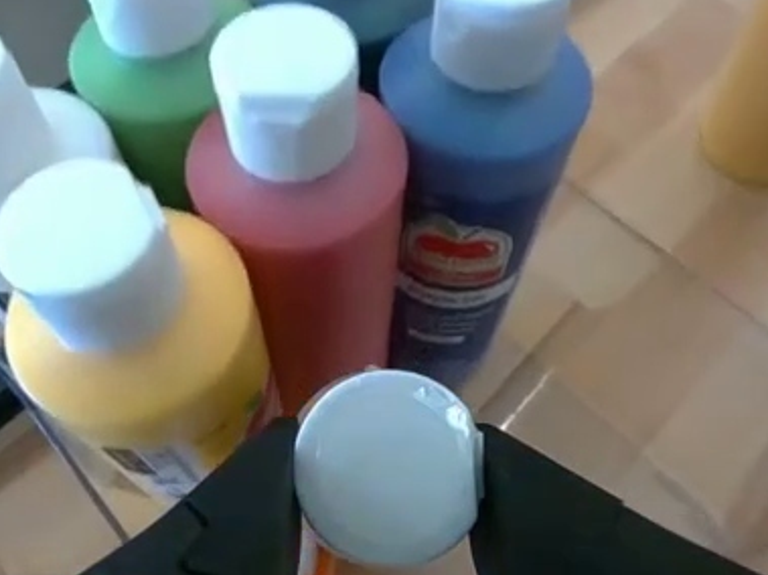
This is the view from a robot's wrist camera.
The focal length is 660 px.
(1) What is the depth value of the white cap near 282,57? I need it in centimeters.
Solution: 12.1 cm
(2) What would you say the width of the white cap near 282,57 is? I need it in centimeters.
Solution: 2.6 cm
